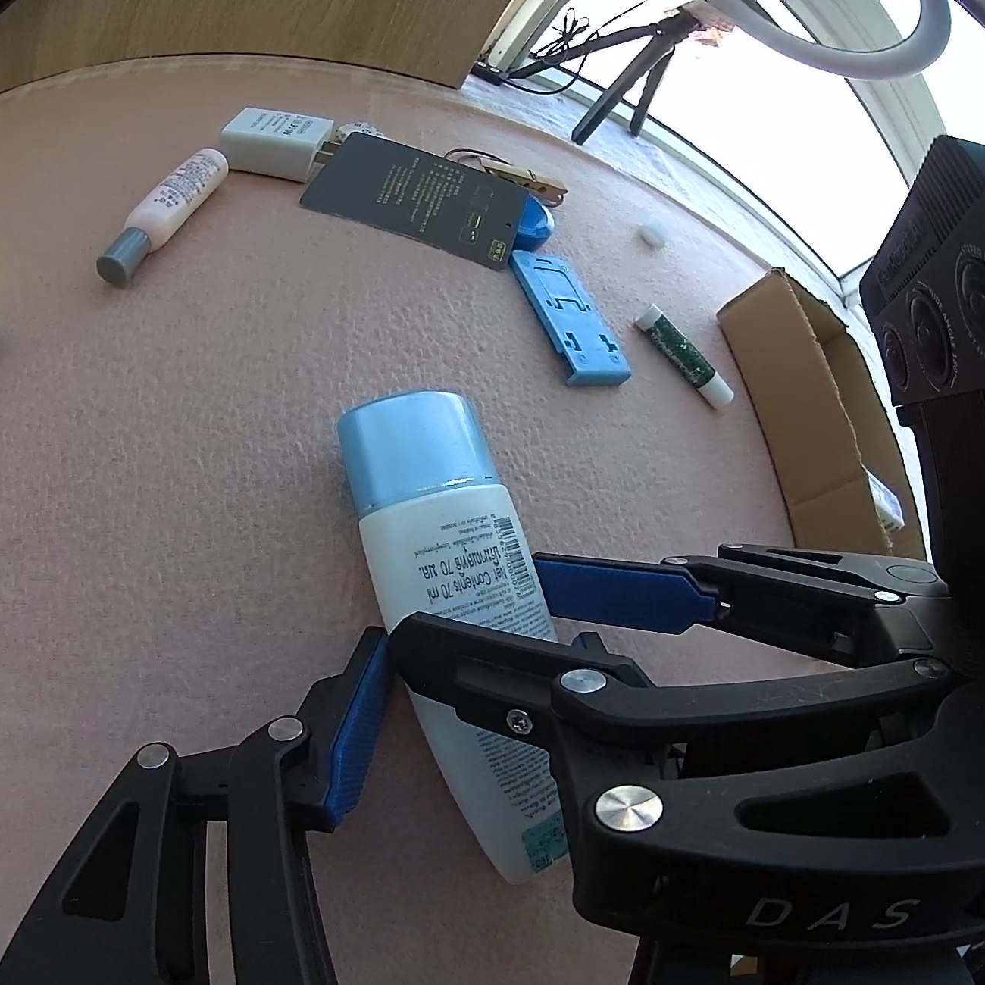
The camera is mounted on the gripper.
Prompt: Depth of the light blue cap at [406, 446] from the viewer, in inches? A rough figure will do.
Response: 5

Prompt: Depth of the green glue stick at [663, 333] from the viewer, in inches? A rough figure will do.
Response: 9

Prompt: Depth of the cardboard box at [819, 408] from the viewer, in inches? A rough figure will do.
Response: 9

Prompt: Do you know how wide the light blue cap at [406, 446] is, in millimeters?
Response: 38

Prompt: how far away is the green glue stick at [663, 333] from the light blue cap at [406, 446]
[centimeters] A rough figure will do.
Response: 18

